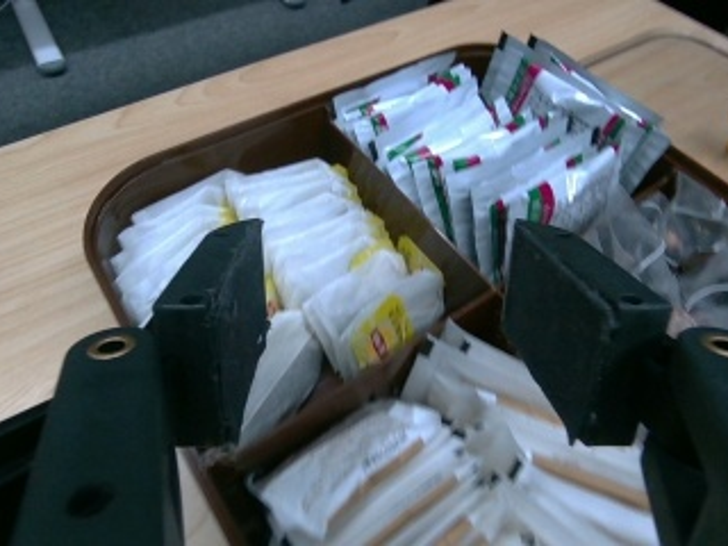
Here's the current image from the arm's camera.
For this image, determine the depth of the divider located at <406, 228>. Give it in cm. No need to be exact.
23 centimetres.
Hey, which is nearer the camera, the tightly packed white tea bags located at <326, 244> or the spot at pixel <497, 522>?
The spot at pixel <497, 522>.
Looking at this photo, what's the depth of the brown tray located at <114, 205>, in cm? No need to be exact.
20 centimetres.
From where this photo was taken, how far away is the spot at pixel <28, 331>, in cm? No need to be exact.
22 centimetres.
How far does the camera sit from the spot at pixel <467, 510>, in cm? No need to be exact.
15 centimetres.
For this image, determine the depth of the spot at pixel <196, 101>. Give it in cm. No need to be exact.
33 centimetres.
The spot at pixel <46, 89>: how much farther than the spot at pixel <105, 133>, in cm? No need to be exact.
111 centimetres.
